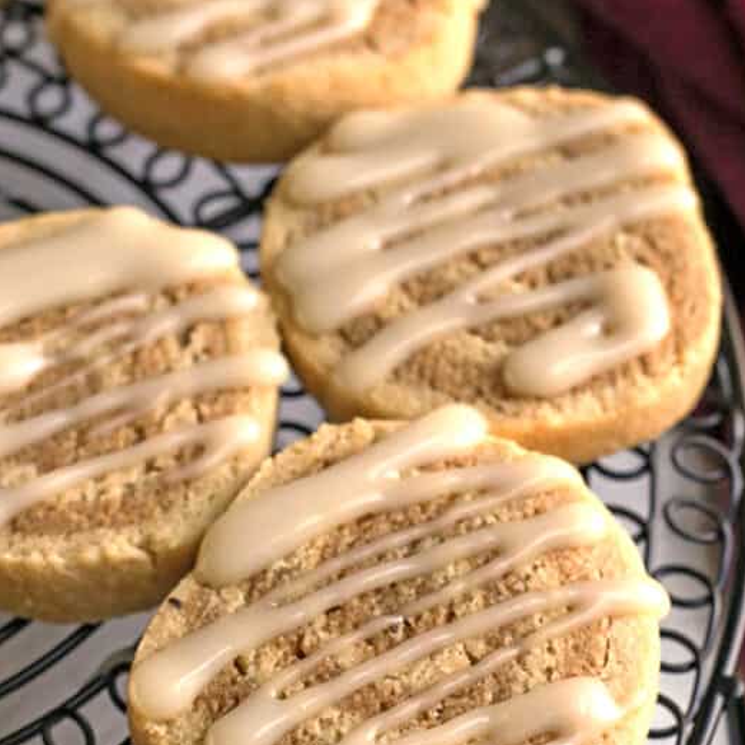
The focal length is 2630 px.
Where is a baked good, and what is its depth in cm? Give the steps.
Pixel: (406, 662)
Edges: (133, 741), (661, 592)
Span in pixels = √((661 - 133)² + (741 - 592)²) = 549 px
True span ≈ 6.1 cm
Depth = focal length × true span / span in pixels = 2630 × 6.1 / 549 = 29.2 cm
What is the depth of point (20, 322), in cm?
32.4
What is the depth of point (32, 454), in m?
0.314
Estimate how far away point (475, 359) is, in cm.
32.2
